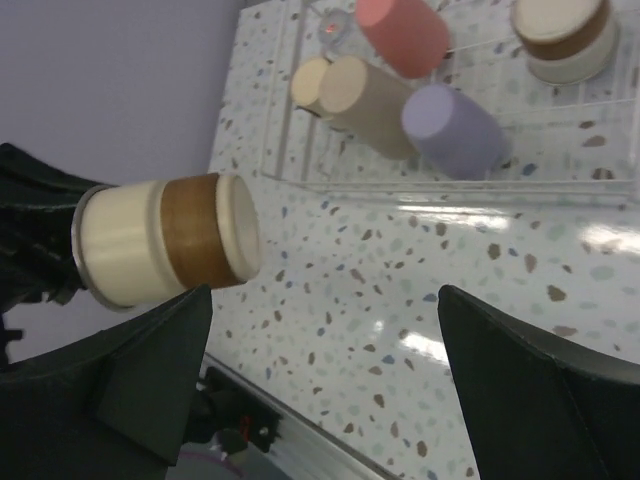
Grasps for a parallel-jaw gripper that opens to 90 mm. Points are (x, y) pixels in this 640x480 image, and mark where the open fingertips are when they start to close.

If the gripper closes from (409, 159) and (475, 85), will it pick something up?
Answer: Yes

